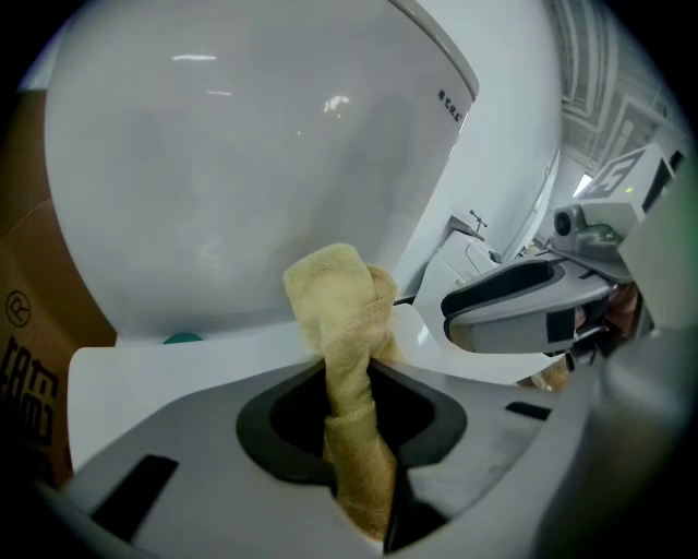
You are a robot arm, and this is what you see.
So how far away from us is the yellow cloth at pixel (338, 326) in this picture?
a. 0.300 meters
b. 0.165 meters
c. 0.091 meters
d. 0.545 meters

c

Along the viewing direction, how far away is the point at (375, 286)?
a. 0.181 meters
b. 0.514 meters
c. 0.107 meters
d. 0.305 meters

c

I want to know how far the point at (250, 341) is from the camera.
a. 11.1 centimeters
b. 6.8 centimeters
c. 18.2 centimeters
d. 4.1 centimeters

a

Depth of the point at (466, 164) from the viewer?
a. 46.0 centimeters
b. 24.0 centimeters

a

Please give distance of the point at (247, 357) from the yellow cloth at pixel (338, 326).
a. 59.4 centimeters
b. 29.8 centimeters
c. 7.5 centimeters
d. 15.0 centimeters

c

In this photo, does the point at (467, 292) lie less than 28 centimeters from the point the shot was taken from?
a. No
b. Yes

b

